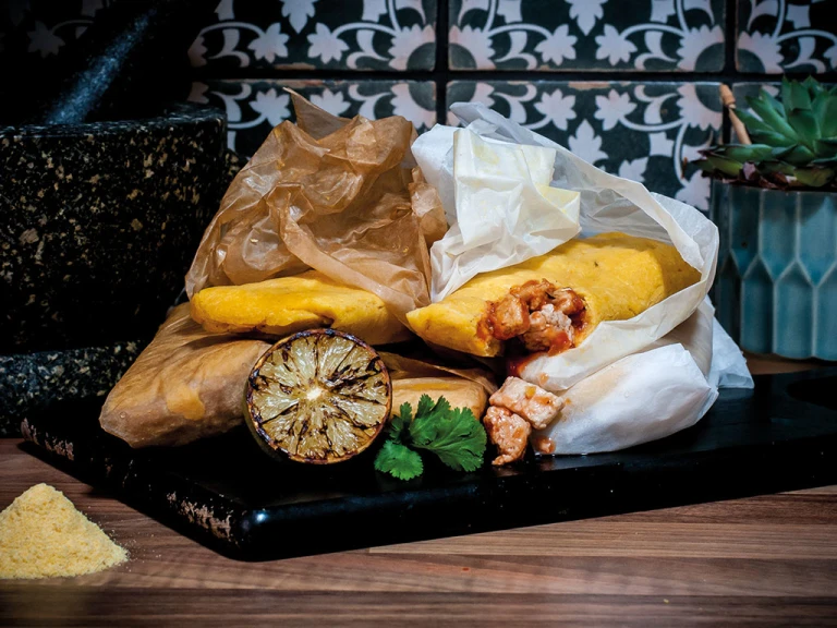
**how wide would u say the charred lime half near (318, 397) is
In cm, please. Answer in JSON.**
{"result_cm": 5.7}

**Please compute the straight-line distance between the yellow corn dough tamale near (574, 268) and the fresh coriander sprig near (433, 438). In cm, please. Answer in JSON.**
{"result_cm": 11.6}

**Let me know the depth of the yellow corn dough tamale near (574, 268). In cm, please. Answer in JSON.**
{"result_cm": 66.0}

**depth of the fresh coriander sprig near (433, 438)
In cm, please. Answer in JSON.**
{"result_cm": 59.1}

